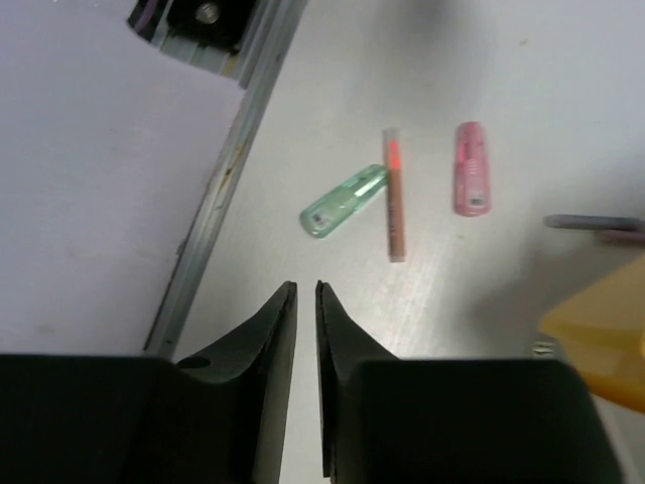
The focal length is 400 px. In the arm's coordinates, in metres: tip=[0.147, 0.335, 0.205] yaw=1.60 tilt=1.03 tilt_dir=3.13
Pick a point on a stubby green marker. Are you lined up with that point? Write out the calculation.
Stubby green marker: at (343, 202)
Where the gripper would land if lowered straight down: (299, 299)
Gap right in the image ≈ 0.036 m
Gap up in the image ≈ 0.084 m
Image right, in the arm's axes = (cos(yaw), sin(yaw)) = (cos(1.60), sin(1.60)) = (-0.029, 1.000)
Image up, in the arm's axes = (-sin(yaw), cos(yaw)) = (-1.000, -0.029)
Move = gap right × image right + gap up × image up = 0.036 × (-0.029, 1.000) + 0.084 × (-1.000, -0.029) = (-0.085, 0.034) m
Goal = tip + move = (0.147, 0.335) + (-0.085, 0.034) = (0.062, 0.369) m
Length of the move = √((-0.085)² + 0.034²) = 0.092 m
Lined up (within 0.02 m)? 0.092 ≥ 0.02, so no
